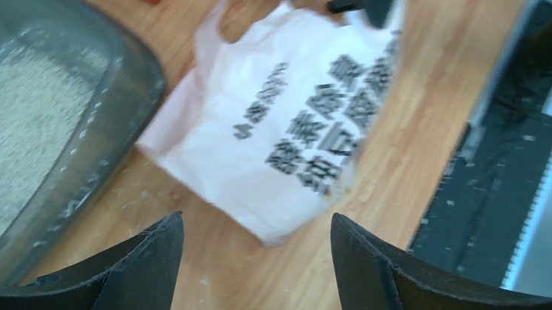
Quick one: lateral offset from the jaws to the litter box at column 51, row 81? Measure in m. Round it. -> Left by 0.26 m.
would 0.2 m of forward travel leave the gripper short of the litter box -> Yes.
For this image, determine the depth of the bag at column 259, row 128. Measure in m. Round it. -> 0.24 m.
